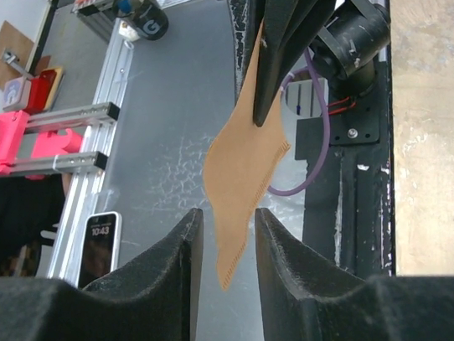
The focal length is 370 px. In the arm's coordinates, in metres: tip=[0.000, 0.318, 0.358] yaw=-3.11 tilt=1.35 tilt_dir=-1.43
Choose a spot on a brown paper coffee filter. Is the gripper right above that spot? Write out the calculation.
Brown paper coffee filter: pixel (248, 149)
Where the gripper would land: (361, 295)
Offset right in the image ≈ 0.002 m
Offset up in the image ≈ 0.038 m
Image right, in the arm's axes = (cos(yaw), sin(yaw)) = (cos(-3.11), sin(-3.11)) = (-1.000, -0.032)
Image up, in the arm's axes = (-sin(yaw), cos(yaw)) = (0.032, -1.000)
Move = offset right × image right + offset up × image up = 0.002 × (-1.000, -0.032) + 0.038 × (0.032, -1.000) = (-0.001, -0.038) m
Target = tip + move = (0.000, 0.318) + (-0.001, -0.038) = (-0.001, 0.280) m
Length of the move = √((-0.001)² + (-0.038)²) = 0.038 m
Lined up (within 0.02 m)? 0.038 ≥ 0.02, so no
